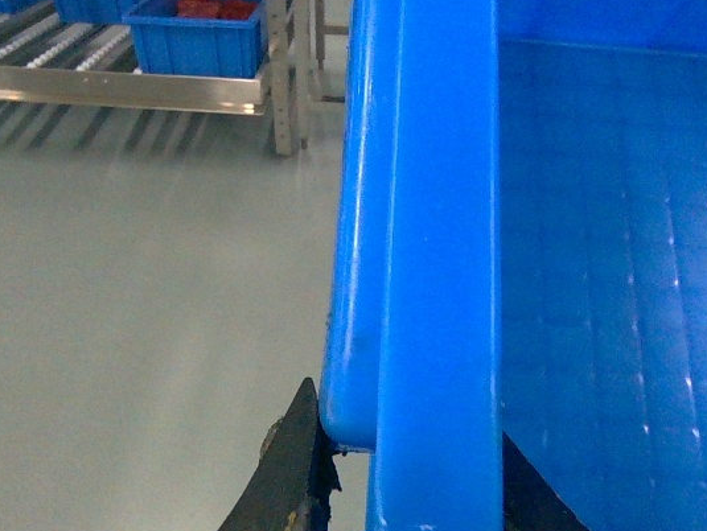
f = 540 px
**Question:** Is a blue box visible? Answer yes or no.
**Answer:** yes

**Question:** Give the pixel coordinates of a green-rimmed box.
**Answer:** not in frame

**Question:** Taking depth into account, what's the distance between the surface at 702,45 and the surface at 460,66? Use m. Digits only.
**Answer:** 0.274

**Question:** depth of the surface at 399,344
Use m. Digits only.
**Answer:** 0.067

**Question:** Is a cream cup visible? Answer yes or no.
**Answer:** no

